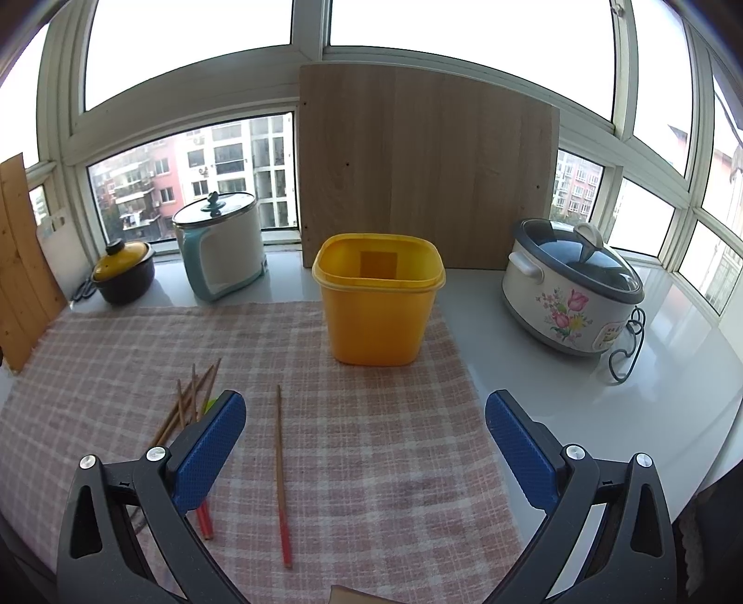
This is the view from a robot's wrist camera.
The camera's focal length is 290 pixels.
Would you say the wooden board seen at (439, 158) is farther from the viewer than the pink checked cloth seen at (398, 500), or closer to the viewer?
Farther
Toward the wooden board seen at (439, 158): does the yellow plastic container seen at (380, 284) go closer to the camera or farther from the camera?
Farther
Up or down in the image: which way must the wooden board seen at (439, 158) move to reach the yellow plastic container seen at (380, 284)?
Down
With fingers that open to 0.06 m, is the yellow plastic container seen at (380, 284) too wide for the gripper to close around it? Answer yes or no.
Yes
